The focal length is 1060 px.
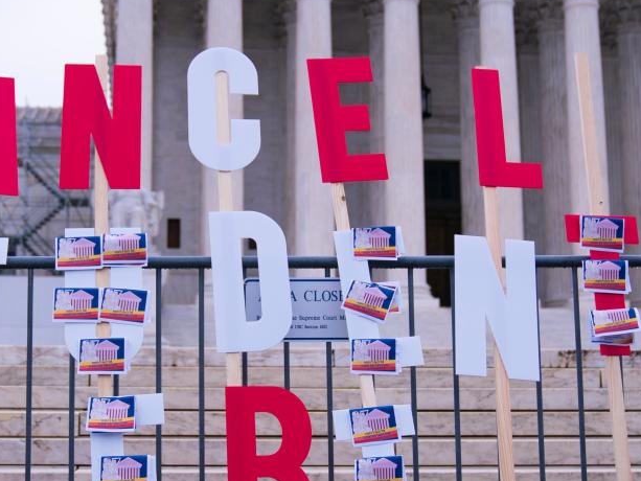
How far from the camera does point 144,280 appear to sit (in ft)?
18.2

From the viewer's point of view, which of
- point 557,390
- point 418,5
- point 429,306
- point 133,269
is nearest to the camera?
point 133,269

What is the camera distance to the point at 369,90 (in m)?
33.3

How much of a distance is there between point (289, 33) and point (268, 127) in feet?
12.5

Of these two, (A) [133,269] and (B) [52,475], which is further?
(B) [52,475]

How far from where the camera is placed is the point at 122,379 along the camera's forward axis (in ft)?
33.4

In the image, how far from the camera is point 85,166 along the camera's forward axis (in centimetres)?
558

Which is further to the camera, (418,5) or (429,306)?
(418,5)

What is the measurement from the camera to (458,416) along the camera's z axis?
6260mm

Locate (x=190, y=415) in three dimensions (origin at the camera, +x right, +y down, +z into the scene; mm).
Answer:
(-1059, 1433, 8619)

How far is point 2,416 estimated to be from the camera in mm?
8439

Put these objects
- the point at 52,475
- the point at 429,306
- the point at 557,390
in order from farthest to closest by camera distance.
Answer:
the point at 429,306 > the point at 557,390 > the point at 52,475

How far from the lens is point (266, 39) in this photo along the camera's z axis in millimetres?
34958

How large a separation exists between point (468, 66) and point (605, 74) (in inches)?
251

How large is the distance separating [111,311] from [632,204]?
30.6 meters

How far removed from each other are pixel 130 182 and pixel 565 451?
4433 millimetres

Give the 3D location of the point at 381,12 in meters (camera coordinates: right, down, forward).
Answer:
(1.78, -6.79, 31.76)

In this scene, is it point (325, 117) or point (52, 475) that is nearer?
point (325, 117)

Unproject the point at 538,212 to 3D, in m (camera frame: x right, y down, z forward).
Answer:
(7.03, -0.91, 35.68)

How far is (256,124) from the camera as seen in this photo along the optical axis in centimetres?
588

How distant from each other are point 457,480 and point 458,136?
30.3 metres

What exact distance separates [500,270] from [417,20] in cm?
2671

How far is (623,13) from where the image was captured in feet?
114
